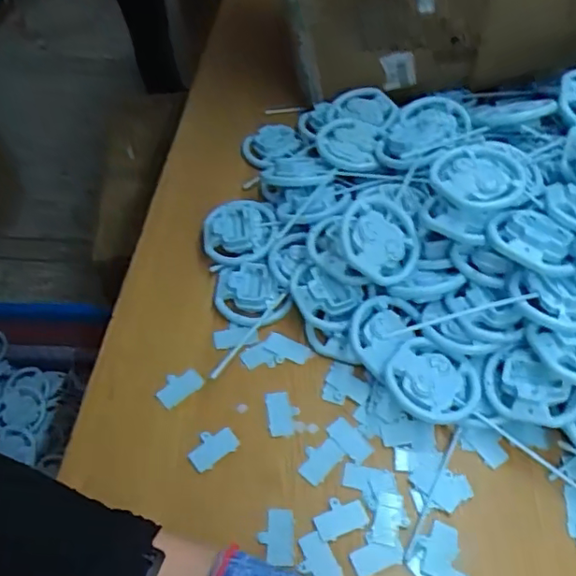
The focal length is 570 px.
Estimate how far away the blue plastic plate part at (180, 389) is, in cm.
65.8
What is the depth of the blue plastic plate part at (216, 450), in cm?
61.3
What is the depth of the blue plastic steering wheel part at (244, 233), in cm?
75.3
